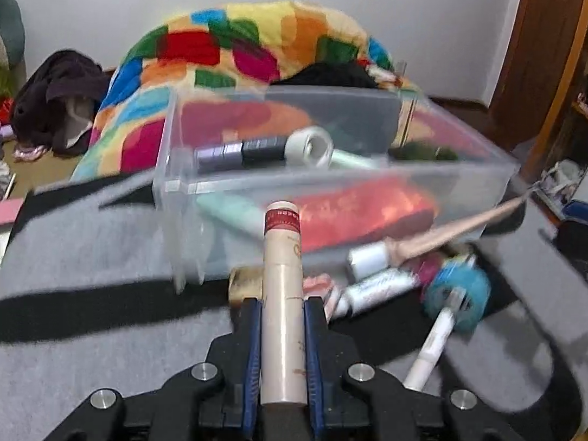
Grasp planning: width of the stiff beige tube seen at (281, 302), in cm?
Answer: approx. 1.4 cm
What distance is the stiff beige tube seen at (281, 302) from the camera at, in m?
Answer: approx. 0.113 m
